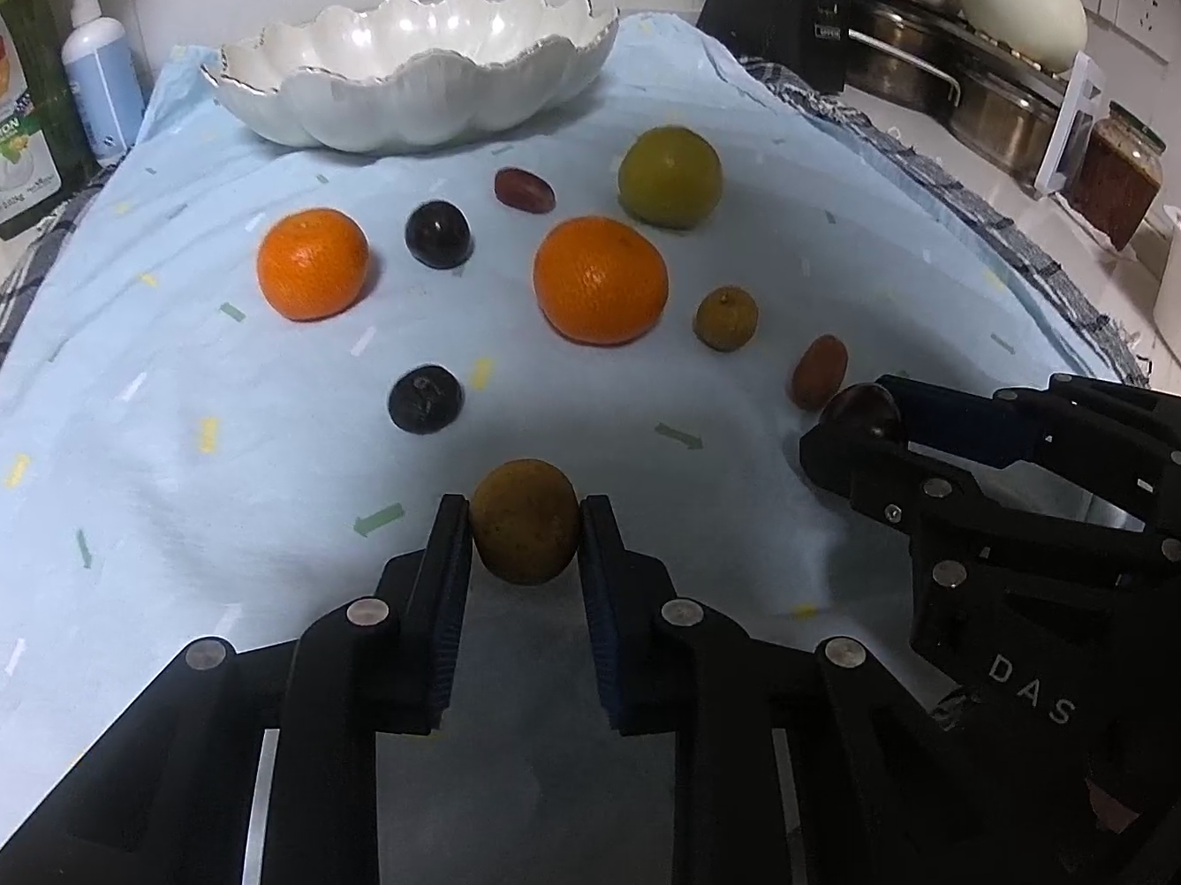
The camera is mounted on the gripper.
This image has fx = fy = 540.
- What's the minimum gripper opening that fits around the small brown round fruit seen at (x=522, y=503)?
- 2.2cm
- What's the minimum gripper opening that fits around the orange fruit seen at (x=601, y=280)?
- 4.5cm
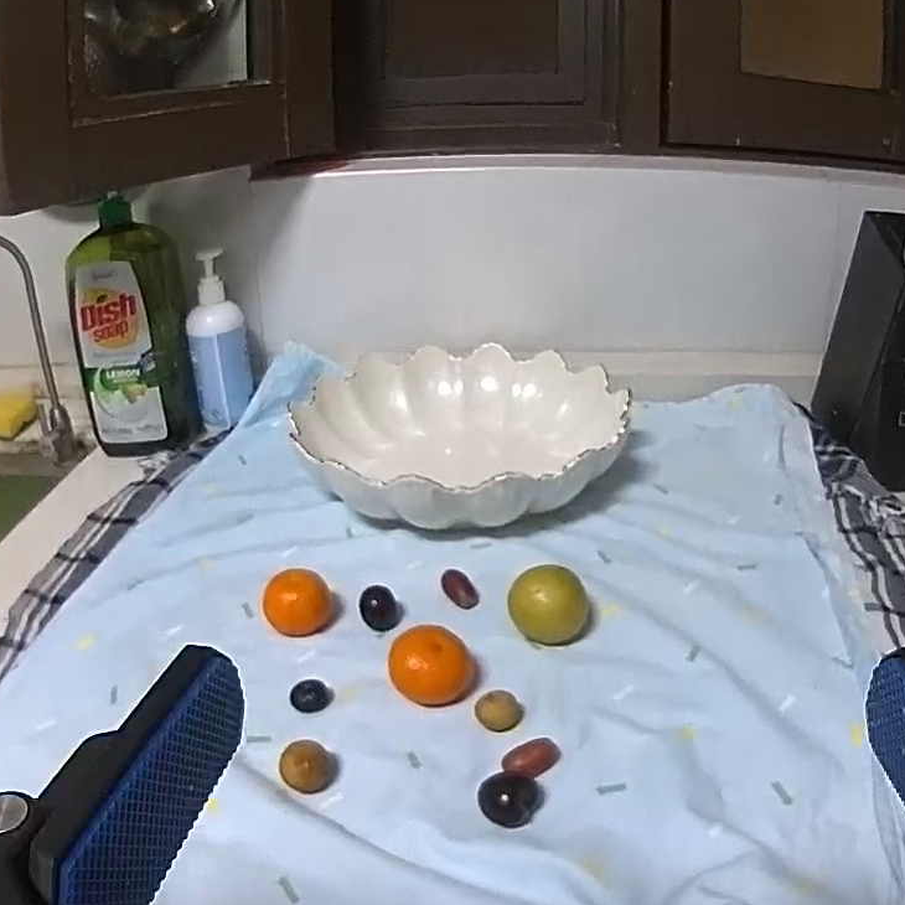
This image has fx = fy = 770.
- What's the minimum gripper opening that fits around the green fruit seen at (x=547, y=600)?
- 4.6cm
